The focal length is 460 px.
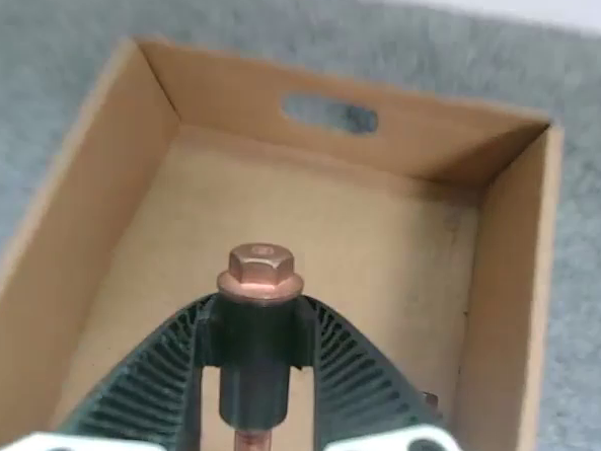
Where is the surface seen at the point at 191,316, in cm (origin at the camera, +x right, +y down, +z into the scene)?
(-2.7, 2.2, 11.4)

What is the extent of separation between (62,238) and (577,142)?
272 mm

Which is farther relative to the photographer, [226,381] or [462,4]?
[462,4]

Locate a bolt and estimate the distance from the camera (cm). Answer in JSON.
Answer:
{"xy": [260, 271], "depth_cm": 11.0}

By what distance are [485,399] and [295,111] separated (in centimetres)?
18.5

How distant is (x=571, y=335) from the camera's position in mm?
217

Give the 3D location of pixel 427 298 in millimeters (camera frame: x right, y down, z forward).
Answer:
(64, 37, 229)

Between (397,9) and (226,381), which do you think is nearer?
(226,381)

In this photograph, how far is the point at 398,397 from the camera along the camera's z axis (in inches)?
3.45

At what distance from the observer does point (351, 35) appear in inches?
11.80

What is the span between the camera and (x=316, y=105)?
0.277 m

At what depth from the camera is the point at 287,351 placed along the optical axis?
0.117 meters

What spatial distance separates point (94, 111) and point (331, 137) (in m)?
0.115

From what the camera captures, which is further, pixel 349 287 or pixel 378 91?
pixel 349 287

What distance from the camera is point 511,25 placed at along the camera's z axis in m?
0.291

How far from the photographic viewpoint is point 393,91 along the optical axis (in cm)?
19.7

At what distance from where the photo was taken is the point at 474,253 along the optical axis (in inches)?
9.27

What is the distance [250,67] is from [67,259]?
0.398ft
